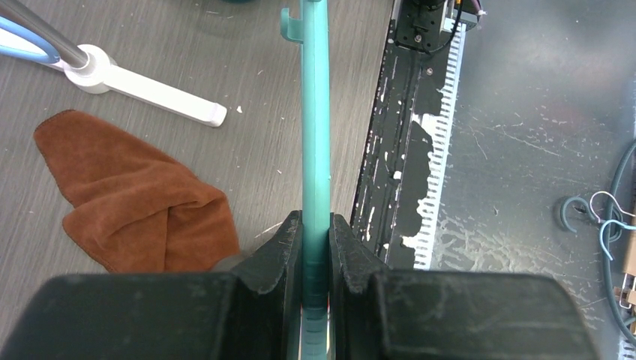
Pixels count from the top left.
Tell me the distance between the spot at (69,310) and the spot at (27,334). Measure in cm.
about 0.4 centimetres
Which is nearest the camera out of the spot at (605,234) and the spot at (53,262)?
the spot at (53,262)
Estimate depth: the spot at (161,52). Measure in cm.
about 45.9 centimetres
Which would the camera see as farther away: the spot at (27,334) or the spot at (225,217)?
the spot at (225,217)
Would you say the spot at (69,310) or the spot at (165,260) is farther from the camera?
the spot at (165,260)
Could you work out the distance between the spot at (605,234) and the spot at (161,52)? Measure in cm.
about 74.3 centimetres
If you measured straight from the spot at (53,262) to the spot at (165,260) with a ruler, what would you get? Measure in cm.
about 14.3 centimetres
